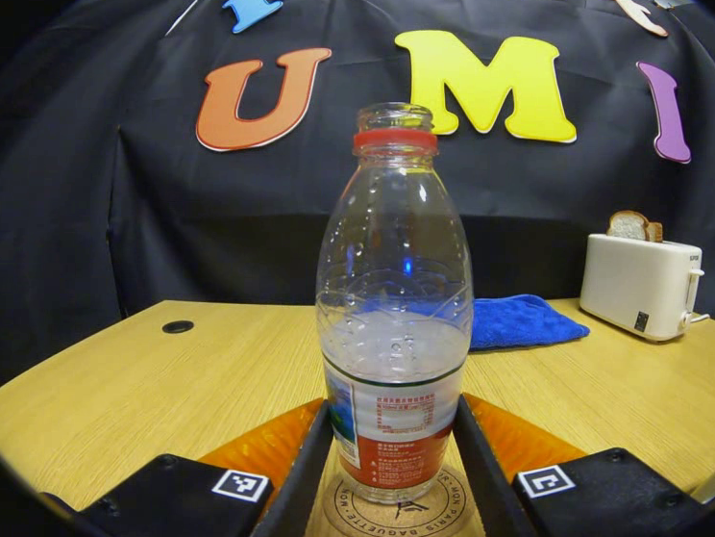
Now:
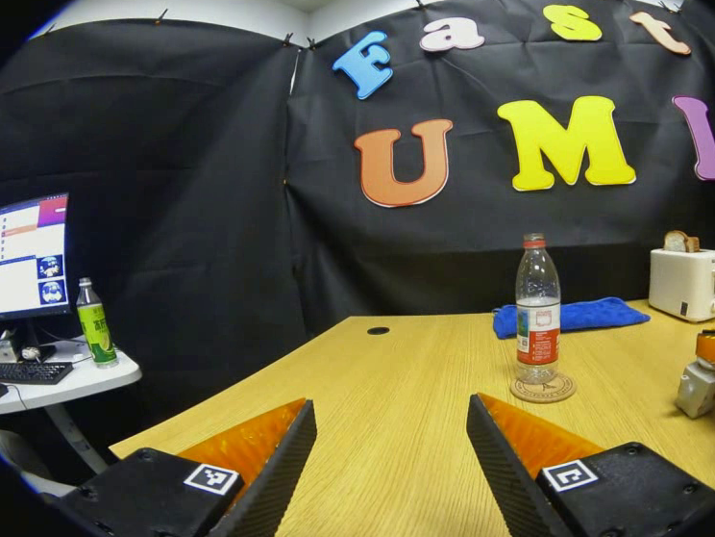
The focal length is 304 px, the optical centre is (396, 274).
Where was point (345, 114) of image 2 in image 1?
[211, 49]
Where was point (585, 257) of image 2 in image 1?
[493, 235]
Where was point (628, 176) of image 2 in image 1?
[566, 133]
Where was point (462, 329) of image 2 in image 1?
[293, 330]
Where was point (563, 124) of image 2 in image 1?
[484, 60]
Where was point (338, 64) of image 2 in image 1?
[230, 2]
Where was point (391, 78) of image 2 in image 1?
[278, 10]
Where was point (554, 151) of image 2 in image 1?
[465, 89]
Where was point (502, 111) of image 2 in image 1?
[401, 38]
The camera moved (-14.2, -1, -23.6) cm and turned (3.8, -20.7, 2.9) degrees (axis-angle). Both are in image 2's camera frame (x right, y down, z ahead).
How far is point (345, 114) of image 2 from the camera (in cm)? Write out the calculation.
In image 1: (211, 49)
Lens distortion: too large to triangulate
Estimated depth ≈ 88.8 cm
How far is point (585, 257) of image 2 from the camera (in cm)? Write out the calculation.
In image 1: (493, 235)
Lens distortion: too large to triangulate
Estimated depth ≈ 63.8 cm
